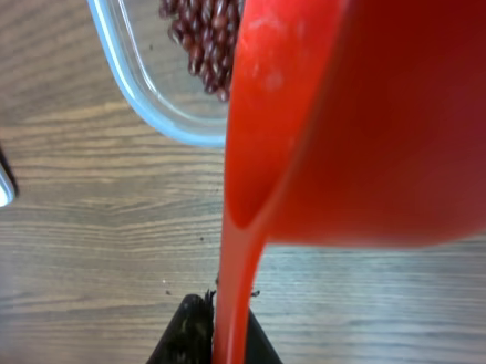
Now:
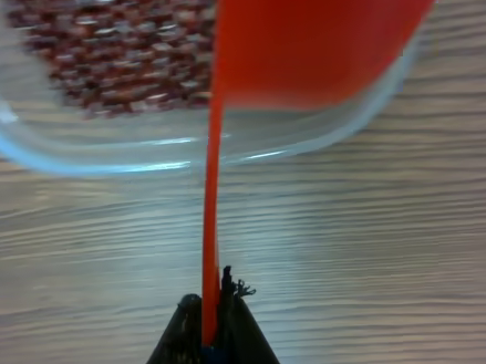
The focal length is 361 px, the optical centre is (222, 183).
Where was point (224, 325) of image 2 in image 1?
on the gripper
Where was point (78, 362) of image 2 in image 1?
hidden
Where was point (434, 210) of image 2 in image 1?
out of view
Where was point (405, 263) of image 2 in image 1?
out of view
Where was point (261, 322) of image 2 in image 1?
[394, 345]
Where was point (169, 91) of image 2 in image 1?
moved
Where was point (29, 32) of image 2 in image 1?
[181, 22]
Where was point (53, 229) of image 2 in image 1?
[181, 223]
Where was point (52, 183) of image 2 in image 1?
[183, 176]
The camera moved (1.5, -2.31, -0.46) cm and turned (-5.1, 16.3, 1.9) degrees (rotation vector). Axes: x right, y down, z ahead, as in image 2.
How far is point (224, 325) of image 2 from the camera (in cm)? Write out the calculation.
Same point in image 1: it moves with the camera, so can't triangulate
Depth: about 7.7 cm
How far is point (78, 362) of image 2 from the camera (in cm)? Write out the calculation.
Same point in image 1: hidden, so can't triangulate
Depth: about 31.0 cm
